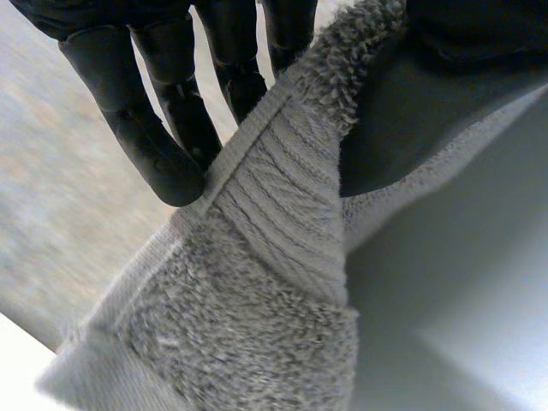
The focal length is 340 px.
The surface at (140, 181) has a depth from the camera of 0.57 metres.
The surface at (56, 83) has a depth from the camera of 0.53 metres.
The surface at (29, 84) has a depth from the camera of 0.52 metres.
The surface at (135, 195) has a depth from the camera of 0.57 metres.
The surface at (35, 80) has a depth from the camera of 0.52 metres.
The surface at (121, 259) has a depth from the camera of 0.57 metres.
